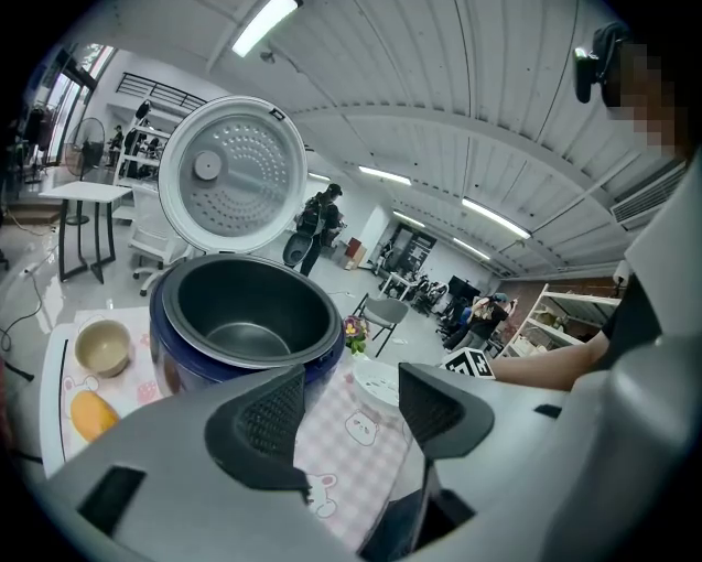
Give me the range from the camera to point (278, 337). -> 33 centimetres
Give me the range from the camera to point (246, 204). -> 26 centimetres
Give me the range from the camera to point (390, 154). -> 288 centimetres
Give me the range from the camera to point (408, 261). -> 505 centimetres
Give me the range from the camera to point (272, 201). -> 31 centimetres
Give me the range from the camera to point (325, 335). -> 21 centimetres
